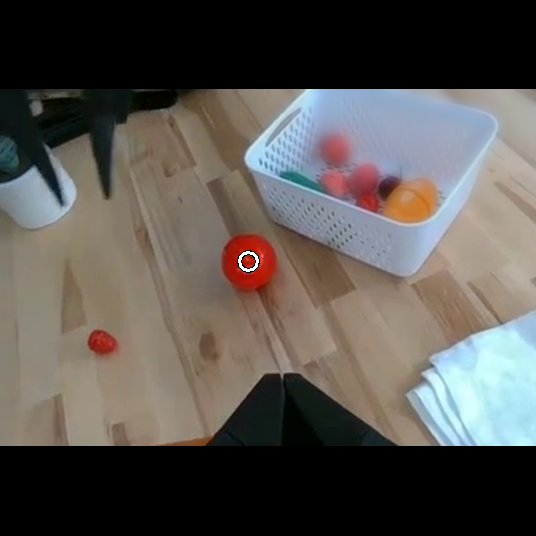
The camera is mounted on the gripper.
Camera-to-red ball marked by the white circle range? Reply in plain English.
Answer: In this image, the depth of the red ball marked by the white circle is roughly 42.6 cm.
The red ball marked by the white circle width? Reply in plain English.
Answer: Edge to edge, the red ball marked by the white circle spans 5.3 cm.
